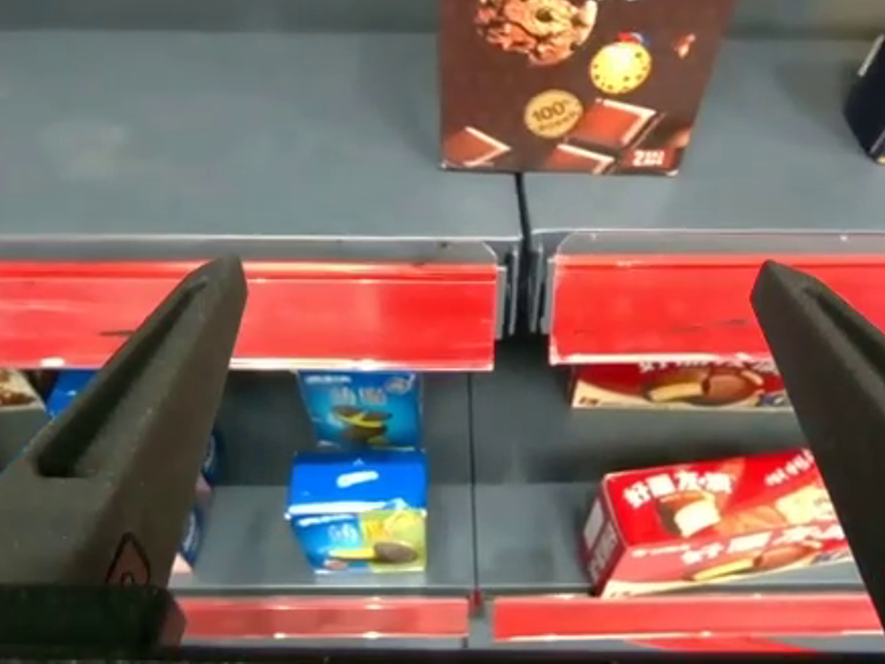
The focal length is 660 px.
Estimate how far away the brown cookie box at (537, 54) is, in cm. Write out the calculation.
Actual size ~ 8.3 cm
Edges: (440, 54), (713, 54)
Size in the image = 713 - 440 = 273 px
Depth = focal length * actual size / size in the image = 660 * 8.3 / 273 = 20.1 cm
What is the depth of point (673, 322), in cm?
22.3
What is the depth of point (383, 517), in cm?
44.4
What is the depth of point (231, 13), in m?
0.319
